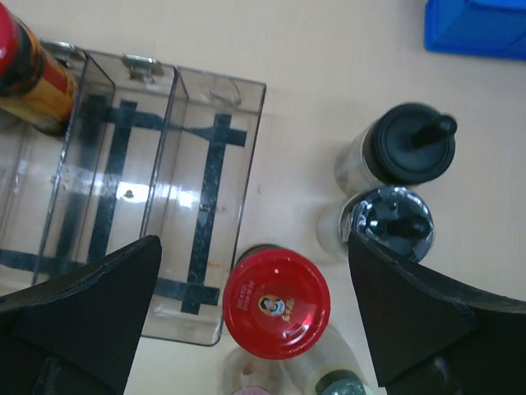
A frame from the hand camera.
Q1. If the camera's axes are x right, y down, z forward, what are the coordinates of the jar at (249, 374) relative to the camera, in inches?
A1. (-0.6, 6.7, 12.4)

